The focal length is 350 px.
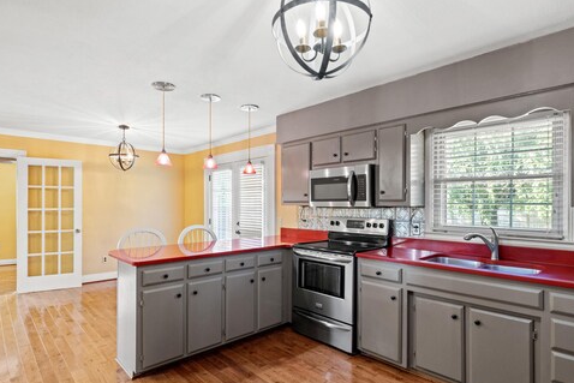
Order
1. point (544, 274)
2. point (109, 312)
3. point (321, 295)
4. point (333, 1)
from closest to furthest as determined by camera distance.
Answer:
point (333, 1), point (544, 274), point (321, 295), point (109, 312)

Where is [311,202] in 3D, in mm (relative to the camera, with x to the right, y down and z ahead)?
(278, 129, 3968)

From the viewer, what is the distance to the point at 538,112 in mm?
2536

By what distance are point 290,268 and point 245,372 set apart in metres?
1.24

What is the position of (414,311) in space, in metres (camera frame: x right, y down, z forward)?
(1.01, 0.95, 2.73)

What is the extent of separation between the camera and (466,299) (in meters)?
2.45

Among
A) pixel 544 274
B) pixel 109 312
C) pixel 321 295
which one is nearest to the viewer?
pixel 544 274

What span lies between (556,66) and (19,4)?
11.1 ft

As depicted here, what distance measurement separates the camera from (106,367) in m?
2.81

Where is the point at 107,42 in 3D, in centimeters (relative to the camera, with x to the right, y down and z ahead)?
(-128, -106, 249)

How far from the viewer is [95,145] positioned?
5.86m

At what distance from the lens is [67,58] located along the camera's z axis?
2.73m

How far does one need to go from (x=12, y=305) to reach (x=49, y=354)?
2.05 metres

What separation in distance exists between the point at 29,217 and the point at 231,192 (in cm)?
309

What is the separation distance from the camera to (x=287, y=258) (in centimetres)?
373

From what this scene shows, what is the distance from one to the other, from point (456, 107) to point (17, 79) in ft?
12.6

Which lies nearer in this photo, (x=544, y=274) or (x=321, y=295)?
(x=544, y=274)

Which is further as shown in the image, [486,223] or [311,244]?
[311,244]

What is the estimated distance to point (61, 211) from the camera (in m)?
5.50

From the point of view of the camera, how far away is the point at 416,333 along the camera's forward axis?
8.91 feet

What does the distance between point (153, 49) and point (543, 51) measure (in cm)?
276

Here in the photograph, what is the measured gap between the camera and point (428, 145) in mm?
3334

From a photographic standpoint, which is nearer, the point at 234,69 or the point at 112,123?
the point at 234,69
